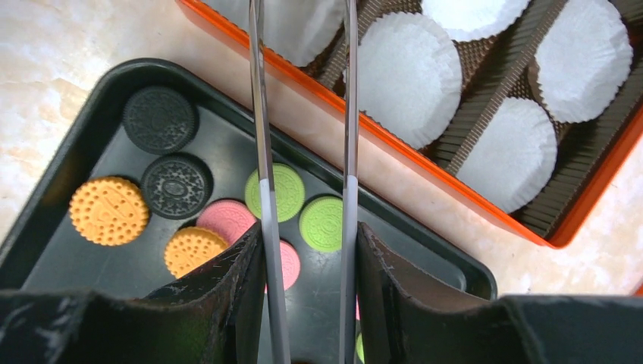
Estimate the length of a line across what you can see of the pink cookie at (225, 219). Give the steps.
Physical size ≈ 2.9 cm
Endpoints: (214, 231), (242, 203)
Apparent size = √((242 - 214)² + (231 - 203)²) = 40 px
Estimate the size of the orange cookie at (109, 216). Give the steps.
Physical size ≈ 4.8 cm
Endpoints: (109, 177), (109, 245)
Apparent size = 245 - 177 = 68 px
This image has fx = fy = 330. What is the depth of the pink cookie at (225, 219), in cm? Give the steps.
Distance from the camera = focal length × physical size / apparent size = 330 × 2.9 / 40 = 23.9 cm
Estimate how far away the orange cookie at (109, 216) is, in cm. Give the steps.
Distance from the camera = focal length × physical size / apparent size = 330 × 4.8 / 68 = 23.3 cm
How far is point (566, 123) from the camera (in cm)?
26.7
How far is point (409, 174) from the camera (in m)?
0.270
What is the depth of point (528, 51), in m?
0.219
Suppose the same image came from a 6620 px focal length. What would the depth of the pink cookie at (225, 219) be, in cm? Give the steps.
Distance from the camera = focal length × physical size / apparent size = 6620 × 2.9 / 40 = 479.9 cm
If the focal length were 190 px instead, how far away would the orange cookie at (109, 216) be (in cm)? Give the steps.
Distance from the camera = focal length × physical size / apparent size = 190 × 4.8 / 68 = 13.4 cm
